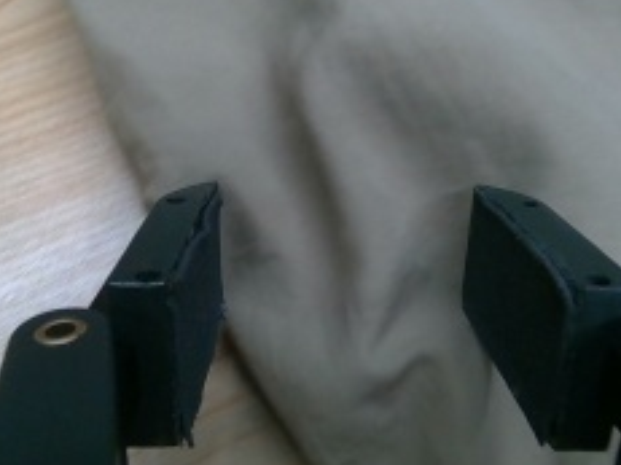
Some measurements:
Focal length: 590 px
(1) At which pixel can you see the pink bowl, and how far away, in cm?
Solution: I don't see any pink bowl in this image.
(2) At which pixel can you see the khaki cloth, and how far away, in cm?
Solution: [525, 49], 13 cm
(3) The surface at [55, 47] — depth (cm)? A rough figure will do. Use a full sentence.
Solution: The distance from the camera to the surface at [55, 47] is 13 cm.
